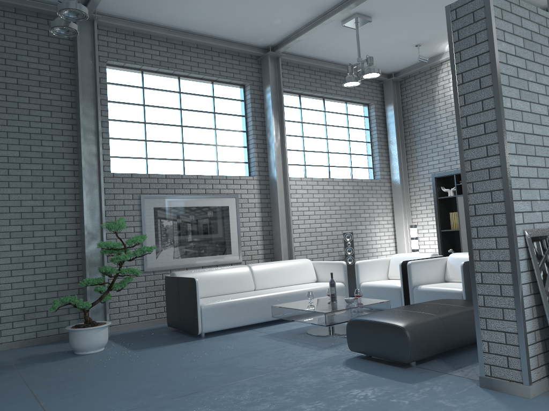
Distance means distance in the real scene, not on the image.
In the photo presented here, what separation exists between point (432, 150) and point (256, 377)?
6289mm

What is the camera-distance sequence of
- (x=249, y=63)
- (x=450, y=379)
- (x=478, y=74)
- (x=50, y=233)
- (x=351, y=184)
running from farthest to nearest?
(x=351, y=184), (x=249, y=63), (x=50, y=233), (x=450, y=379), (x=478, y=74)

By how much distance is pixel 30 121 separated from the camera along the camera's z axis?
560 centimetres

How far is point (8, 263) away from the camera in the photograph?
17.5 feet

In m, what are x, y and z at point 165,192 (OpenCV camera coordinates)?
(-1.49, -0.17, 6.48)

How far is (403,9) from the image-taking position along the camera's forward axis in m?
6.43

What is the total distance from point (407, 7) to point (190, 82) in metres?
3.23

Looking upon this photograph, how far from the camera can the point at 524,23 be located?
3163 millimetres

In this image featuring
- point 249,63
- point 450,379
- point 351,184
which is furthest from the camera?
point 351,184

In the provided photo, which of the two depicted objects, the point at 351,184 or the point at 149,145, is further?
the point at 351,184

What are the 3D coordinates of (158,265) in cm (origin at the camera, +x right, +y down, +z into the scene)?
(-154, 79, 631)

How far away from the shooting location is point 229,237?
6961 mm

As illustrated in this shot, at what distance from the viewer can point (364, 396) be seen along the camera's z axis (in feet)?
9.77

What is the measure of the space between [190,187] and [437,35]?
4475 millimetres

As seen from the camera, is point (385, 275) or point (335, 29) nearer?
point (385, 275)

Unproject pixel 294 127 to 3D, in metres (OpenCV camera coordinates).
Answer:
(0.34, -1.33, 8.13)

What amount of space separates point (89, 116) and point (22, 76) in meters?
0.86

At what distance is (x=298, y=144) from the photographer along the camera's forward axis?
8.16 metres

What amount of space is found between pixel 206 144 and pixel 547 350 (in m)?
5.29

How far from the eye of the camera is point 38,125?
18.5 ft

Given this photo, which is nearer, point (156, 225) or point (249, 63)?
point (156, 225)

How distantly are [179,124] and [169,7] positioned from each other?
1621mm

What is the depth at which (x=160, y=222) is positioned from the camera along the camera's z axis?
20.9 feet
